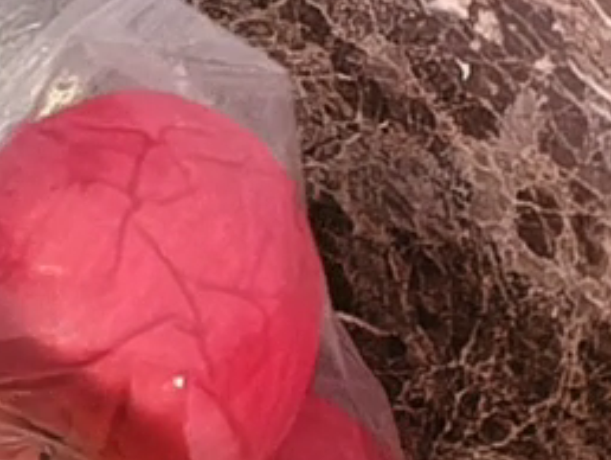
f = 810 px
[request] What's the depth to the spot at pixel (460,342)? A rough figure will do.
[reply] It's 22 cm away.
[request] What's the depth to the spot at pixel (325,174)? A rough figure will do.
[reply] It's 22 cm away.
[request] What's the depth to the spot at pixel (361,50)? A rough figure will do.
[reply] It's 23 cm away.
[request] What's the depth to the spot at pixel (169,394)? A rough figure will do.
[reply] It's 10 cm away.
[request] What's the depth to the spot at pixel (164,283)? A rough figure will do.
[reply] It's 10 cm away.
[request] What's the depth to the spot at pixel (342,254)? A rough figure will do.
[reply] It's 22 cm away.
